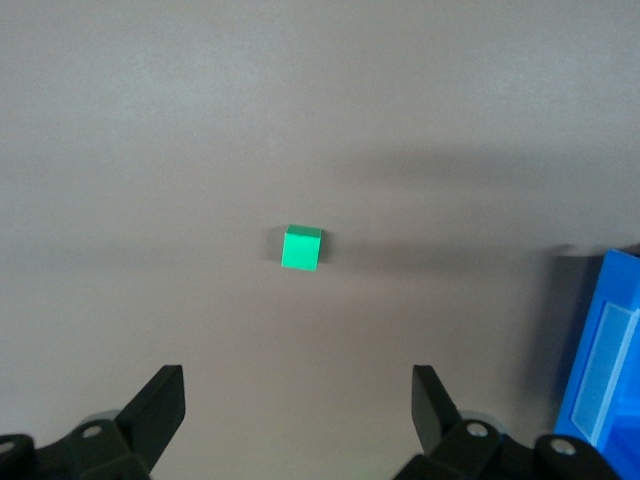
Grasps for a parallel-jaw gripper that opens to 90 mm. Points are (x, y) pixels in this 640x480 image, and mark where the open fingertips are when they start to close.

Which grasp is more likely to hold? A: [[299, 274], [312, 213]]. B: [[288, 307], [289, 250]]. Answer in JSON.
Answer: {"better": "A", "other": "finger_hits_object"}

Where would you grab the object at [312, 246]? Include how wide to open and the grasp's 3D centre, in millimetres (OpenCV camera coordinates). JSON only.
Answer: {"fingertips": [[275, 241], [329, 247]], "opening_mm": 56, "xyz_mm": [-21, 0, 403]}

